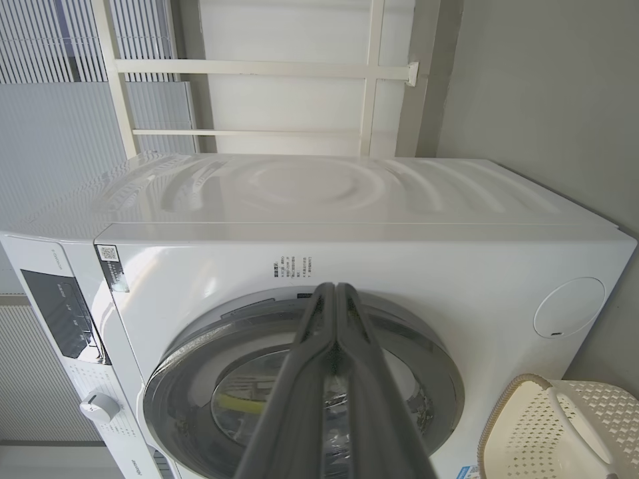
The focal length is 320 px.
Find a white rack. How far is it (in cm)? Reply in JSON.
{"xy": [371, 72], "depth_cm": 100.4}
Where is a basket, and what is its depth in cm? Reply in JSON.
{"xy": [555, 450], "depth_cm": 51.0}
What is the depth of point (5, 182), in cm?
115.5
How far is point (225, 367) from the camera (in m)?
0.426
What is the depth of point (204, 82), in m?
1.069
